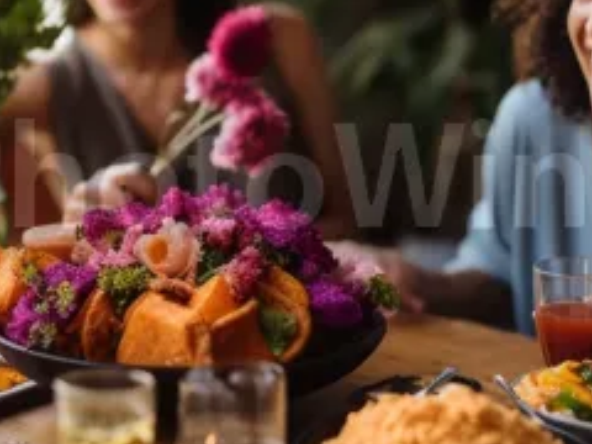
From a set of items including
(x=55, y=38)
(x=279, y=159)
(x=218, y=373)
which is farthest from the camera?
(x=279, y=159)

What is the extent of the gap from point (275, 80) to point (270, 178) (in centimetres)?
18

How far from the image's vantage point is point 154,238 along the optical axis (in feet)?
5.58

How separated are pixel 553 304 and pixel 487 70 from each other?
2435 millimetres

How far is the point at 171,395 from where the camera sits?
63.9 inches

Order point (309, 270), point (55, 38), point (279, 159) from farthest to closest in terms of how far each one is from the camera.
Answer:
point (279, 159) > point (55, 38) > point (309, 270)

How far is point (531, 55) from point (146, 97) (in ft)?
2.54

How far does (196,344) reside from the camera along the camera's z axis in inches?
63.2

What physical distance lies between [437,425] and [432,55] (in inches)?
119

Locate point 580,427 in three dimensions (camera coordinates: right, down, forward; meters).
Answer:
(0.28, 0.20, 1.60)

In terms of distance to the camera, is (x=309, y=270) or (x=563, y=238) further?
(x=563, y=238)

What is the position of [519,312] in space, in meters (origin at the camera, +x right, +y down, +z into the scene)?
(0.34, 0.14, 2.47)

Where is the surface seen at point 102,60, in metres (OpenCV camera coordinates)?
(-0.36, -0.30, 2.97)

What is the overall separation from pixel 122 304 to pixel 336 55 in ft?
9.95

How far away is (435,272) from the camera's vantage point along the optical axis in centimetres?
239

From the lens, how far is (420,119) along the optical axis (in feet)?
13.9

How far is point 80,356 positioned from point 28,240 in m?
0.29

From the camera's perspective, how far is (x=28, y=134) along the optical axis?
117 inches

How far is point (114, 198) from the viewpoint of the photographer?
215 cm

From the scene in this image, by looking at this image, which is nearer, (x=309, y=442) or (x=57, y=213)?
(x=309, y=442)

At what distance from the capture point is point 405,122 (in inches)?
170

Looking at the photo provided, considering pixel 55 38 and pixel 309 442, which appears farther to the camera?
pixel 55 38

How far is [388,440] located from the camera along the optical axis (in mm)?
1441
